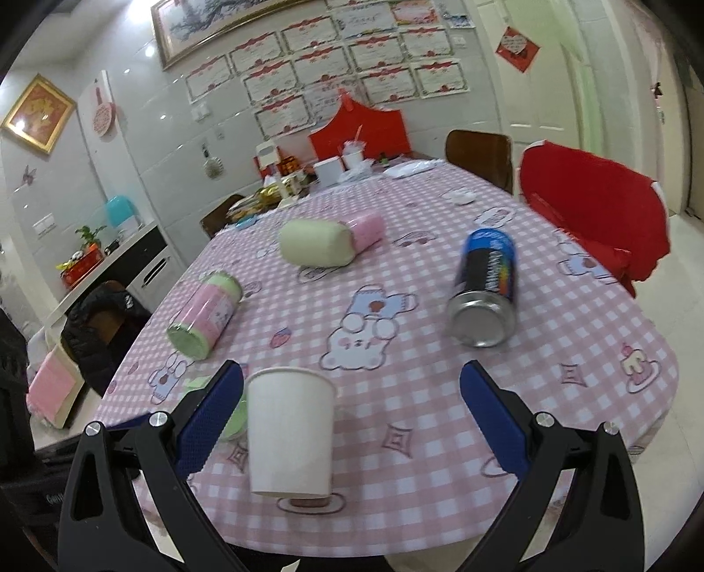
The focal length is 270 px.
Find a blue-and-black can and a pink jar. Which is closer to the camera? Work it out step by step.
Blue-and-black can: pixel (482, 302), depth ≈ 18.6 cm
Pink jar: pixel (368, 225), depth ≈ 40.3 cm
Compare the depths: 18.6 < 40.3
Closer to the camera: blue-and-black can
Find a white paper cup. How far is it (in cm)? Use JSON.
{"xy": [289, 402], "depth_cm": 16.4}
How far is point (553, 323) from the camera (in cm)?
20.6
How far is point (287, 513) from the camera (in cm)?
14.7
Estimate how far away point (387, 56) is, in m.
0.929
